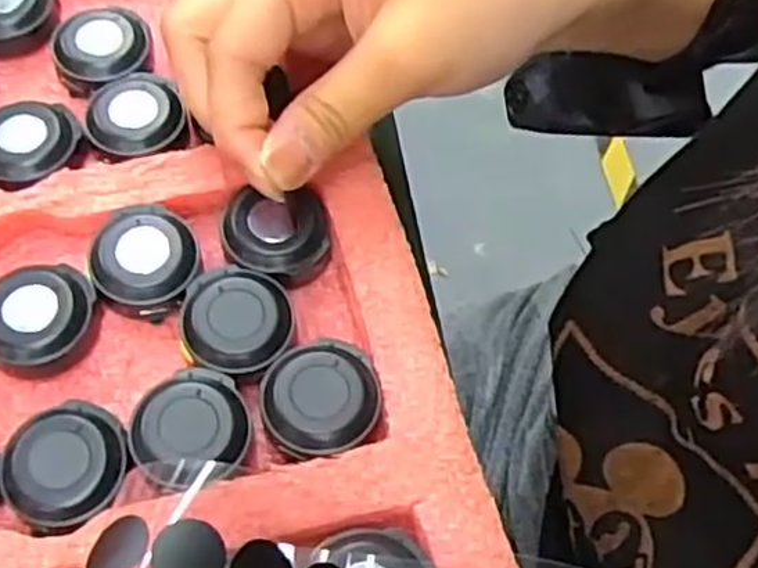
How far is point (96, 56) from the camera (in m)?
0.261
